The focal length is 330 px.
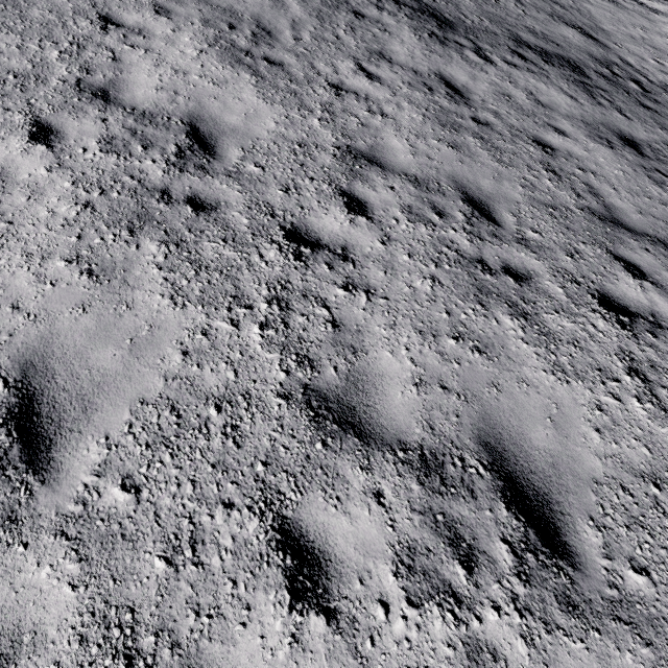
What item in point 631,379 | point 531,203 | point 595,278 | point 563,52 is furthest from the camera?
point 563,52

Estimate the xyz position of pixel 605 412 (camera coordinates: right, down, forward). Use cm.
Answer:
(285, 83, 350)

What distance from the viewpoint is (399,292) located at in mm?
3891

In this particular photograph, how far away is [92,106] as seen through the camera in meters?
4.77

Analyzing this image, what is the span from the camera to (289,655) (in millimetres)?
2184

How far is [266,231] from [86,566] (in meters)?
3.48

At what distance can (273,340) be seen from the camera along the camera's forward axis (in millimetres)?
3344

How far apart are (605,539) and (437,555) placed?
1.53 meters

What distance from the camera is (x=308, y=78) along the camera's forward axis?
20.6ft

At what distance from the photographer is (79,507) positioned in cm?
242

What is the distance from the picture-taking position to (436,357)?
3510mm

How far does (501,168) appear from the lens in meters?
5.81

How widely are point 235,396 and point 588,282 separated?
188 inches

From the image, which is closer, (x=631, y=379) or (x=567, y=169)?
(x=631, y=379)

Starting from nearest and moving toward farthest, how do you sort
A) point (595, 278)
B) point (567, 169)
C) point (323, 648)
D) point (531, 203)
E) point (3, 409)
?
point (323, 648), point (3, 409), point (595, 278), point (531, 203), point (567, 169)

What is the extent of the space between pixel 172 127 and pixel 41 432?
435 centimetres

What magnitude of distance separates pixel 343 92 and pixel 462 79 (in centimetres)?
339

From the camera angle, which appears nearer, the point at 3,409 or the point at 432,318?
the point at 3,409

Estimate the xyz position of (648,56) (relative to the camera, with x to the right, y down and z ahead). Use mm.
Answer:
(11571, -10190, 12281)

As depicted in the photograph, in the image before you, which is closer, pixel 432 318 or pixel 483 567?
pixel 483 567

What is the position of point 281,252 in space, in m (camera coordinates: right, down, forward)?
(-0.62, -0.97, 3.96)

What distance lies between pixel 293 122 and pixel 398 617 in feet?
20.7

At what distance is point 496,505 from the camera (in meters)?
2.83
